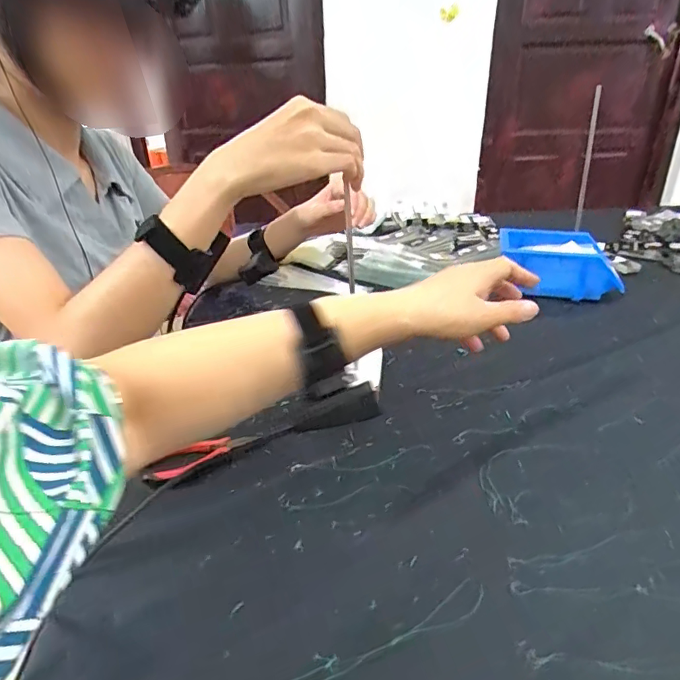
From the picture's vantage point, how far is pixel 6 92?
570mm

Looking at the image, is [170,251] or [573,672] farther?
[170,251]

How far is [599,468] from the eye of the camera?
0.47m

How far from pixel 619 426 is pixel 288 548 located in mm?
365

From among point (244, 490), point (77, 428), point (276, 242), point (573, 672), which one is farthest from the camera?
point (276, 242)

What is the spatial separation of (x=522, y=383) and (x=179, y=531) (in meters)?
0.40

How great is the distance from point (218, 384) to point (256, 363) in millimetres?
29

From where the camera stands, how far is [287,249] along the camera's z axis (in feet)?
2.36

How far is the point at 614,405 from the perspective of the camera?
0.55 metres

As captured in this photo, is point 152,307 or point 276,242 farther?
point 276,242

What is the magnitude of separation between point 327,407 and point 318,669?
17.1 cm

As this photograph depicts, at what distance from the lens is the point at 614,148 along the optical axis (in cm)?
225.6

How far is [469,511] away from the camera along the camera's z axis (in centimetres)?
41.8

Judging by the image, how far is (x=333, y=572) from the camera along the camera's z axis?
37.7 cm

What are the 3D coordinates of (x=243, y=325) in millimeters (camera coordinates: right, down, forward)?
(-69, -11, 353)

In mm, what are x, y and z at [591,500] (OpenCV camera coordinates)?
(223, 142, 438)

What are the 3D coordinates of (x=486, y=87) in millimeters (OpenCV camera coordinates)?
(597, -1026, 2008)

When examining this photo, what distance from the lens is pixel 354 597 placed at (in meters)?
0.36

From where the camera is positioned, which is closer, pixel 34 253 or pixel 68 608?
pixel 68 608

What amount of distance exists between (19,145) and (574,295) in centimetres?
75.9

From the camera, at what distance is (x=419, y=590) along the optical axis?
36.0cm

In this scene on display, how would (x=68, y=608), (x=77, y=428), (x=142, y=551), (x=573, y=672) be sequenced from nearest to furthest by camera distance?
(x=77, y=428) < (x=573, y=672) < (x=68, y=608) < (x=142, y=551)

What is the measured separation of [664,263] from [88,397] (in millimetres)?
975
